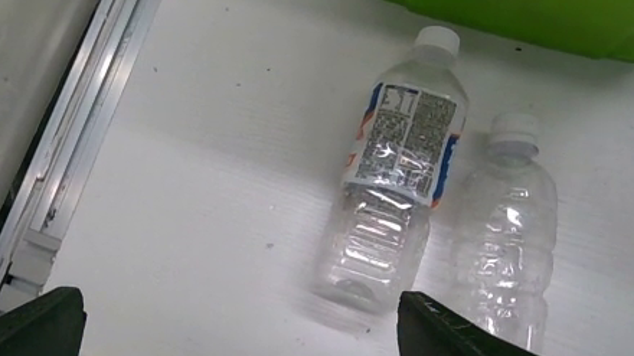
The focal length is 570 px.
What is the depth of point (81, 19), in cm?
49.0
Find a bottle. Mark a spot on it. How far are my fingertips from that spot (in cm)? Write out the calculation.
Where the fingertips would meet: pixel (236, 302), depth ≈ 14.9 cm
Bottle: pixel (375, 239), depth ≈ 34.9 cm
Forward = object depth − fingertip depth = 34.9 − 14.9 = 20.0 cm
Right of the fingertips ≈ 7.8 cm
Down from the fingertips ≈ -1.6 cm
Distance = √(forward² + right² + down²) = √(20.0² + 7.8² + (-1.6)²) = 21.5 cm
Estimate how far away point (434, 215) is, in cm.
40.7
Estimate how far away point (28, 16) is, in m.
0.441
